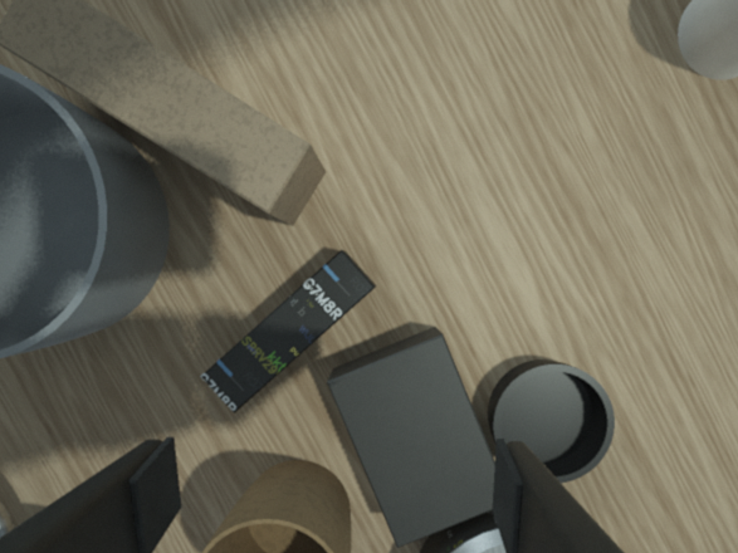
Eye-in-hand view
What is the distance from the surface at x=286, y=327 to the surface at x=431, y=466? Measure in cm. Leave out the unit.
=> 7.9
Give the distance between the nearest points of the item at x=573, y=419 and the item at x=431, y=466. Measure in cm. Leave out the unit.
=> 0.4
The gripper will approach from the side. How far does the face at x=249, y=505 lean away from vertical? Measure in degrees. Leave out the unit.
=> 2
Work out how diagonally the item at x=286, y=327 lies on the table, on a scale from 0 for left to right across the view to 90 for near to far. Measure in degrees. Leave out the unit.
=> 42
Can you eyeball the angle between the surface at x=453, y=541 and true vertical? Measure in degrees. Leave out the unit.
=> 0
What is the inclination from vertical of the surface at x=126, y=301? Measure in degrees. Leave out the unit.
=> 3
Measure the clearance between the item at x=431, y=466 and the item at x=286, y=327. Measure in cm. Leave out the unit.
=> 1.5
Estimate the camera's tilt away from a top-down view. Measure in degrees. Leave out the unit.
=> 2
